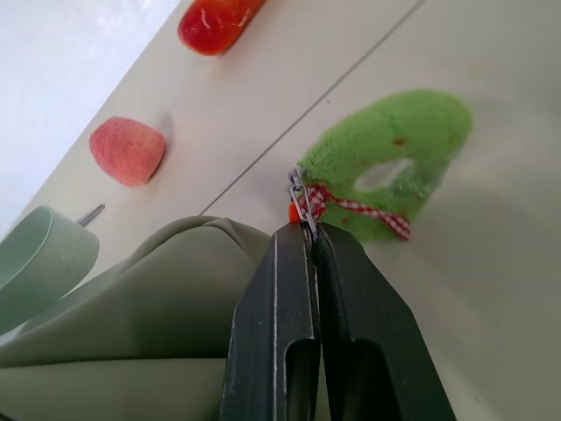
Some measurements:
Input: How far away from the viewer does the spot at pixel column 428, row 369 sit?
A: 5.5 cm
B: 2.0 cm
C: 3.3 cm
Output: A
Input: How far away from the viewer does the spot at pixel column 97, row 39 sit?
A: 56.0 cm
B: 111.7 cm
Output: A
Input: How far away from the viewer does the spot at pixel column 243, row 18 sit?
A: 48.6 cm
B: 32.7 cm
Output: B
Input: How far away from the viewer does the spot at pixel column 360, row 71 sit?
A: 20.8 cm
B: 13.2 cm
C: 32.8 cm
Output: A
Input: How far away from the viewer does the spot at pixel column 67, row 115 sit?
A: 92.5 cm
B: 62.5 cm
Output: B
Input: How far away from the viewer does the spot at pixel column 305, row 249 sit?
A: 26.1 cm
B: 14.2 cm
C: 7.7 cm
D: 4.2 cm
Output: C
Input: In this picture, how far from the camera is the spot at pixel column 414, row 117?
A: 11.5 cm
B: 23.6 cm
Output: A
